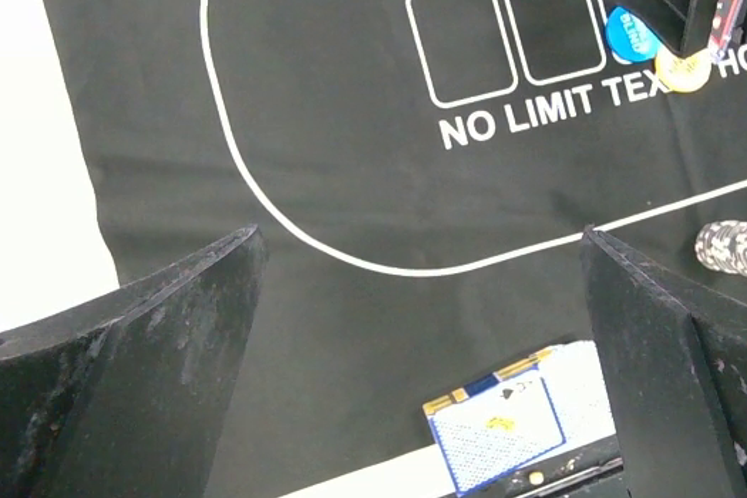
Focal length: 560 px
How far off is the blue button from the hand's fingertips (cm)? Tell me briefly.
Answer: roughly 37.0 centimetres
